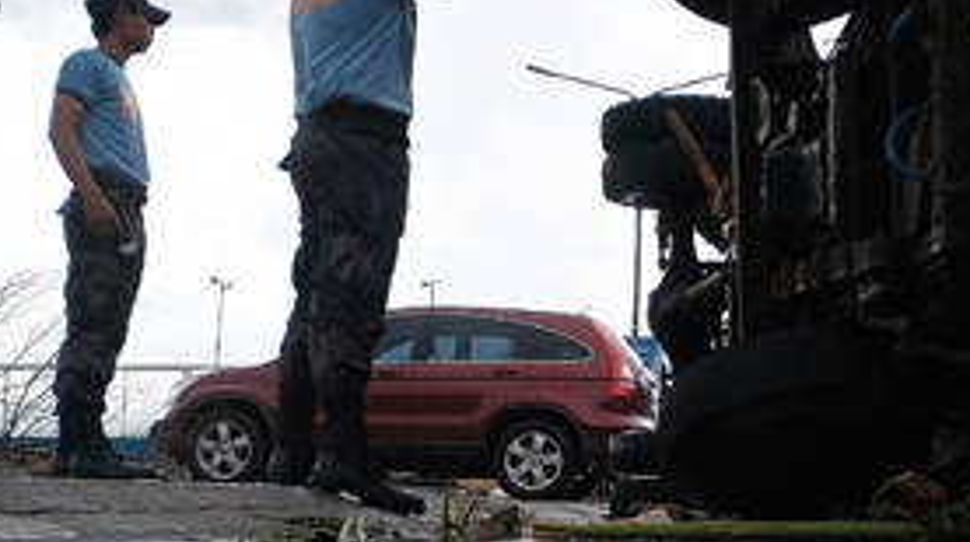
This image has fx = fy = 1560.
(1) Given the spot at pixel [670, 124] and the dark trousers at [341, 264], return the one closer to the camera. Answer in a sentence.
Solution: Of the spot at pixel [670, 124] and the dark trousers at [341, 264], the one in front from the camera's view is the dark trousers at [341, 264].
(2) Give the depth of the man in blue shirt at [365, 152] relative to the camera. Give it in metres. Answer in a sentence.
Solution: The picture puts the man in blue shirt at [365, 152] at a depth of 3.9m.
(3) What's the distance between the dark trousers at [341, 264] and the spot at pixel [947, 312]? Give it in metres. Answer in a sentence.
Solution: The dark trousers at [341, 264] and the spot at pixel [947, 312] are 1.6m apart.
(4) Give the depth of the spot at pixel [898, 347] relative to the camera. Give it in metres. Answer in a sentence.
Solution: The z-distance from the camera to the spot at pixel [898, 347] is 3.3m.
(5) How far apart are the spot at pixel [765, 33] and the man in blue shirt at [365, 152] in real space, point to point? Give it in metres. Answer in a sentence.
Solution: As the crow flies, the spot at pixel [765, 33] to the man in blue shirt at [365, 152] is 1.1m.
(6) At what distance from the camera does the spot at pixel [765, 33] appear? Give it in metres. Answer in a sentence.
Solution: Looking through the camera, the spot at pixel [765, 33] is about 4.0m away.
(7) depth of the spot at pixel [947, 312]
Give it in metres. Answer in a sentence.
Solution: Measured from the camera, the spot at pixel [947, 312] is 3.2m away.
